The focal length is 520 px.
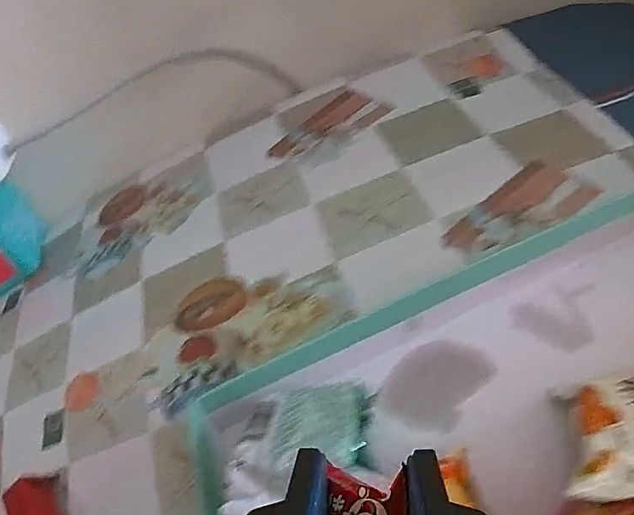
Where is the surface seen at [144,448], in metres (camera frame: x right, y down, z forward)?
(-0.100, 0.105, 0.270)

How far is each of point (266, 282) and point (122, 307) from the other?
0.114m

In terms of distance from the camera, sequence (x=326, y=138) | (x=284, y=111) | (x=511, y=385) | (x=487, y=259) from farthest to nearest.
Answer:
(x=284, y=111) > (x=326, y=138) > (x=487, y=259) > (x=511, y=385)

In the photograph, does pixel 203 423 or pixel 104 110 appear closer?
pixel 203 423

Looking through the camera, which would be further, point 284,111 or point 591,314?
point 284,111

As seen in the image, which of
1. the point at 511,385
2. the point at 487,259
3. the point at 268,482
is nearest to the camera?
the point at 268,482

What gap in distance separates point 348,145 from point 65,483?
306 mm

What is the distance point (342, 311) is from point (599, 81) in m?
0.286

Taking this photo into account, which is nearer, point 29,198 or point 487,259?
point 487,259

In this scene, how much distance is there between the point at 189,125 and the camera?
1.523 ft

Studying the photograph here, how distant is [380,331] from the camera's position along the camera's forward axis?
0.828ft

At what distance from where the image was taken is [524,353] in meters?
0.235

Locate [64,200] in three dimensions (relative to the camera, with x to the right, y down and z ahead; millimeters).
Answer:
(-248, -61, 472)

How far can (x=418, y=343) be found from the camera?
10.13 inches

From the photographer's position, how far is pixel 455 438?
0.219m

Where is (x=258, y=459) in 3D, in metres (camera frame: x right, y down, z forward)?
(-0.024, 0.079, 0.196)

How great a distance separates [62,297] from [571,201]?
1.245 feet

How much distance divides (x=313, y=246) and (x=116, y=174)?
0.247 metres

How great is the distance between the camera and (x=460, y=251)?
290mm

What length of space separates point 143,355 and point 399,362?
0.545 feet

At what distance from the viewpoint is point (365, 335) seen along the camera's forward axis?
0.822ft

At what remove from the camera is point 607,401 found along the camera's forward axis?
177 millimetres

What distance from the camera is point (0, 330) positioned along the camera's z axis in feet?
1.307
